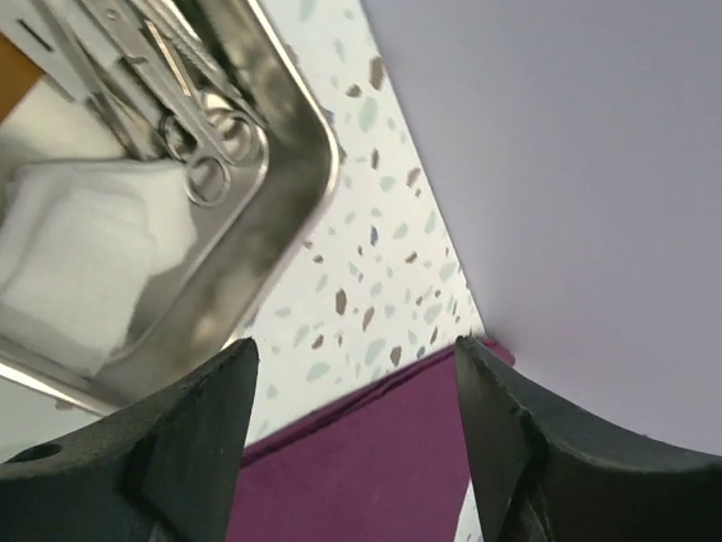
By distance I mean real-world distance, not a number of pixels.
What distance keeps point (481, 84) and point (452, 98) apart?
0.092 ft

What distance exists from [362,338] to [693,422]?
1.222 feet

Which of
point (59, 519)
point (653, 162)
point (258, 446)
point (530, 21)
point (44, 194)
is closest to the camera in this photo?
point (59, 519)

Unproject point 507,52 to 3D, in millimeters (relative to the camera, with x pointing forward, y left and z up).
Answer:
(273, -82, 123)

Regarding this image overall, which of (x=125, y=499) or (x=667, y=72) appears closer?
(x=125, y=499)

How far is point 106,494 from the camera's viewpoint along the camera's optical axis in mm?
66

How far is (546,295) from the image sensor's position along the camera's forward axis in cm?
46.4

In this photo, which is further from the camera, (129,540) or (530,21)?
(530,21)

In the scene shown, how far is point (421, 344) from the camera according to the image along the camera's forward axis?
0.49 m

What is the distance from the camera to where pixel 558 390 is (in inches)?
25.55

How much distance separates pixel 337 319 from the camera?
1.206 feet

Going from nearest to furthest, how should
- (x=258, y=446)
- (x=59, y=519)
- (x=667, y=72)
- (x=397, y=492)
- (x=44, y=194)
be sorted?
(x=59, y=519) → (x=44, y=194) → (x=667, y=72) → (x=258, y=446) → (x=397, y=492)

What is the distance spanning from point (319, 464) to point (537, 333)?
0.29m

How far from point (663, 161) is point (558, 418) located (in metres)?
0.24

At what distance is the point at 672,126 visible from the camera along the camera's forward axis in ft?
0.82

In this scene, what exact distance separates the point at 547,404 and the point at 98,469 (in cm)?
7.4

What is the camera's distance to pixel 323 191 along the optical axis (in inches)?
9.96

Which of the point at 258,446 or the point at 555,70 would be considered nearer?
the point at 555,70

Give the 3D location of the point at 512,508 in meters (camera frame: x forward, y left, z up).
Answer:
(0.089, -0.027, -0.043)

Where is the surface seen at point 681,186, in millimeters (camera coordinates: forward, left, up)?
(275, -185, 49)

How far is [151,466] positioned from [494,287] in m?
0.47

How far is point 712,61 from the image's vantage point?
212 millimetres

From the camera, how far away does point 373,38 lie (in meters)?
0.32
